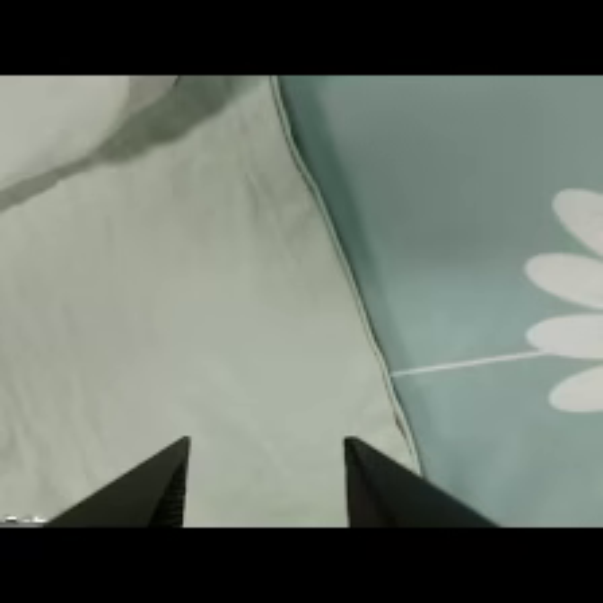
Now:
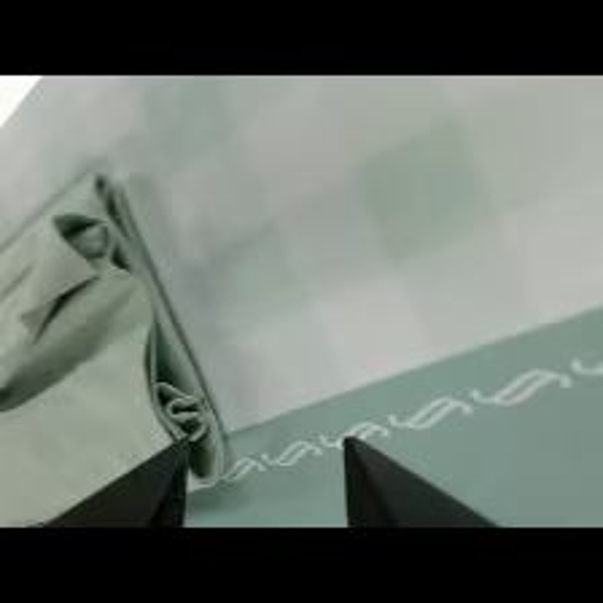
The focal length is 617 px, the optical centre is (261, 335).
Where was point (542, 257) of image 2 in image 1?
out of view
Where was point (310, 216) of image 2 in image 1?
out of view
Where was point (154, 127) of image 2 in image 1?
out of view
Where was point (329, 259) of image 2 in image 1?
out of view
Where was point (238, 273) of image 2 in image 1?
out of view
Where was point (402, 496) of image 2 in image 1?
on the gripper
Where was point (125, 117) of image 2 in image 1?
out of view
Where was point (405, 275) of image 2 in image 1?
out of view
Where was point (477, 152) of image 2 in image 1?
out of view
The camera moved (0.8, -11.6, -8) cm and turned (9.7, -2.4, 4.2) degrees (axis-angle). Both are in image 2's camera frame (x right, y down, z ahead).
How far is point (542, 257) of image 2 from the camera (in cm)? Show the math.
Match in image 1: out of view, so can't triangulate
Depth ≈ 20.8 cm
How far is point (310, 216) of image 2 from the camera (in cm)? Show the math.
Match in image 1: out of view, so can't triangulate
Depth ≈ 25.1 cm
